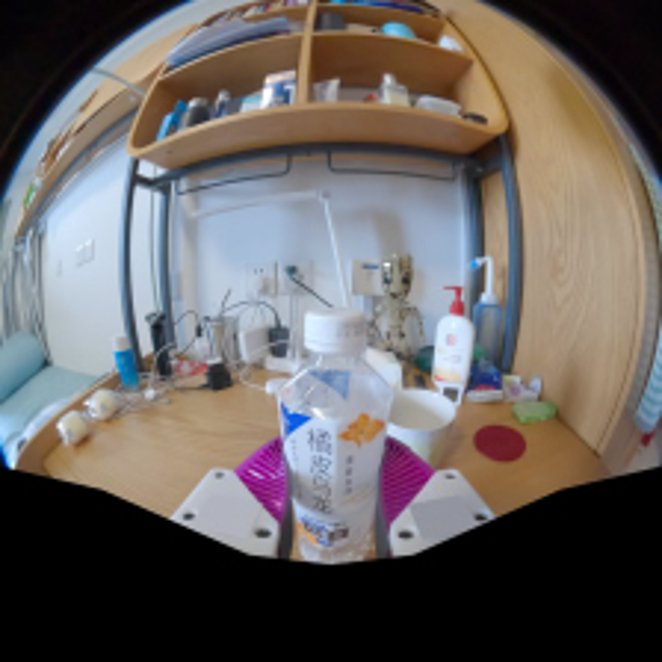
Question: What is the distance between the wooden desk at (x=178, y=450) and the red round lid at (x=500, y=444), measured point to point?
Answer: Approximately 449 mm.

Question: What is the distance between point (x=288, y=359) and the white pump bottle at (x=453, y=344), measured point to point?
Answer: Approximately 337 mm.

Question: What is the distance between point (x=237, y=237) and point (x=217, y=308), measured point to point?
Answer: Approximately 197 mm.

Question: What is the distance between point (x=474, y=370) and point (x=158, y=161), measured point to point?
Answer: Approximately 823 mm.

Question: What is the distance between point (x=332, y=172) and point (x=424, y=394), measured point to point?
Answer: Approximately 559 mm.

